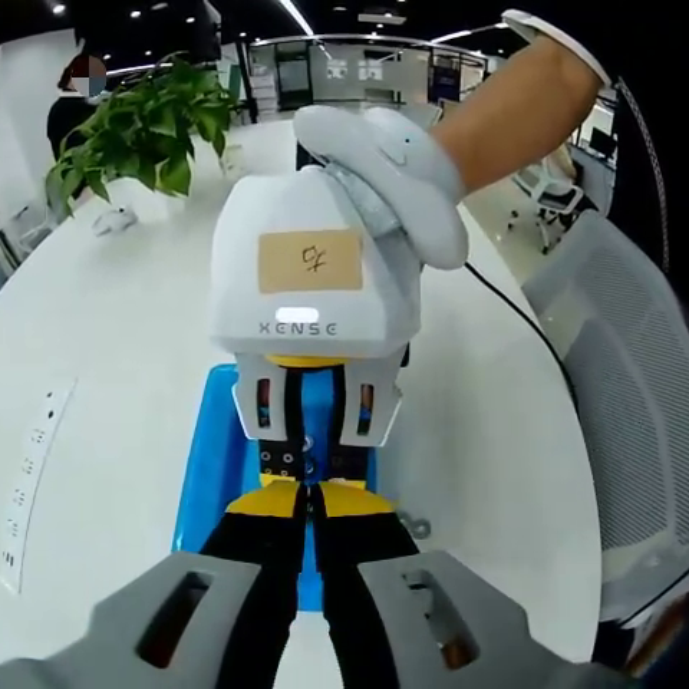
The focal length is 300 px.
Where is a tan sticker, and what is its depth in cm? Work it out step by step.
Location: (296, 261)
Edges: (259, 263), (361, 259)
Span in pixels = √((361 - 259)² + (263 - 259)²) = 102 px
True span ≈ 2.5 cm
Distance from the camera = focal length · true span / span in pixels = 300 · 2.5 / 102 = 7.4 cm
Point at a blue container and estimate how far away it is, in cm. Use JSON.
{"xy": [223, 465], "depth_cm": 21.6}
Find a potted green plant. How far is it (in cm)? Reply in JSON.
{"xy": [137, 132], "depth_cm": 33.7}
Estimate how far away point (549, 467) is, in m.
0.191
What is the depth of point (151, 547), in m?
0.179
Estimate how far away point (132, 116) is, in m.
0.334
